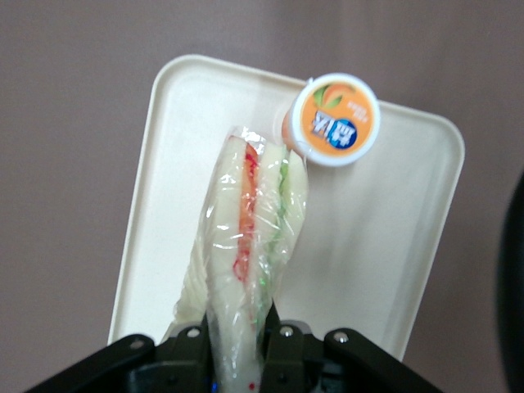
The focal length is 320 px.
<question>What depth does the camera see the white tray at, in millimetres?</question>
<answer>approximately 286 mm</answer>
